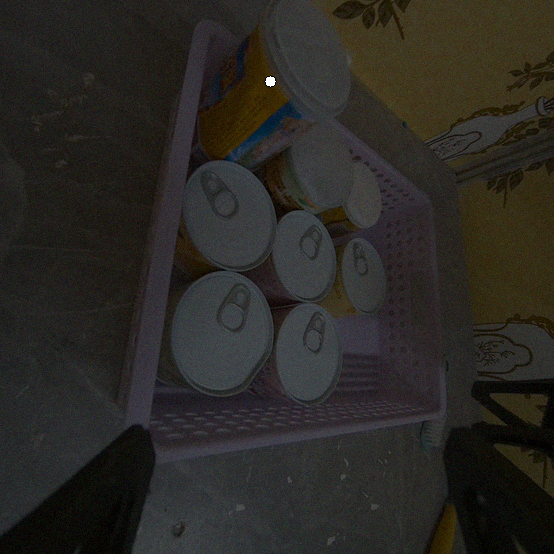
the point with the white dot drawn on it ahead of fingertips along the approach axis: 13.3 cm.
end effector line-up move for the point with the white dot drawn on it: 1.3 cm to the left; 9.8 cm up.
